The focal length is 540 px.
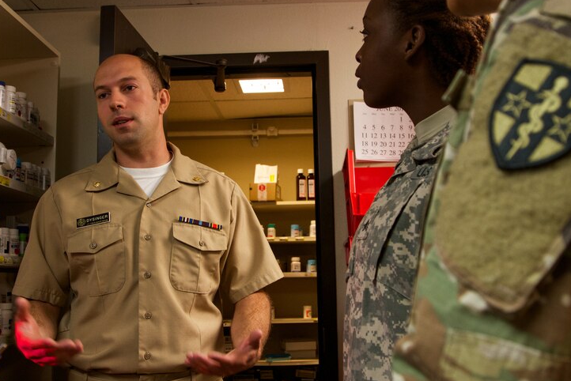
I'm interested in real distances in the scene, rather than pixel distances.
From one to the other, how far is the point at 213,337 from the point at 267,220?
3.92 metres

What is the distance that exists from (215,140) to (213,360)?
4877 millimetres

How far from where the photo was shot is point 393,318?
110 cm

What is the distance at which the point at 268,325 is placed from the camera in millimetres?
2052

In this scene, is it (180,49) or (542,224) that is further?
(180,49)

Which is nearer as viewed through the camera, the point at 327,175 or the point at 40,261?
the point at 40,261

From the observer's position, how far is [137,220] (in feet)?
6.60

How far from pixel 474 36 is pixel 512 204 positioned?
39.5 inches

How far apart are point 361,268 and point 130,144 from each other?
48.2 inches

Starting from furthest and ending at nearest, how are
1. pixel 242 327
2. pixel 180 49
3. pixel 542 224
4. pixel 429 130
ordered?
pixel 180 49, pixel 242 327, pixel 429 130, pixel 542 224

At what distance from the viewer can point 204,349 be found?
1896 millimetres

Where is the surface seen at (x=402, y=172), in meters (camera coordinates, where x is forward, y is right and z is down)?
(1.33, 0.29, -0.04)

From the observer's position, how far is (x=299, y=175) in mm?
5562

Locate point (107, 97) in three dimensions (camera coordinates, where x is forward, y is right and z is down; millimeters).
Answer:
(2147, -703, -367)

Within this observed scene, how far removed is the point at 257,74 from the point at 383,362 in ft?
7.57

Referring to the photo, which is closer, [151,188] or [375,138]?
[151,188]

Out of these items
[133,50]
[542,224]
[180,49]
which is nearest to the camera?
[542,224]

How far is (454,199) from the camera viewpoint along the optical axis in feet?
1.58

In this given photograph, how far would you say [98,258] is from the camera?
195 cm

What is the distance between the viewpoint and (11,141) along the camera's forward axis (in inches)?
109

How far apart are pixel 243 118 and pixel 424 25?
492 cm

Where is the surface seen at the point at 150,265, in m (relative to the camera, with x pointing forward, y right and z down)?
(1.93, -0.48, 0.27)

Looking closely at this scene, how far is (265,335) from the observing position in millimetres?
2001
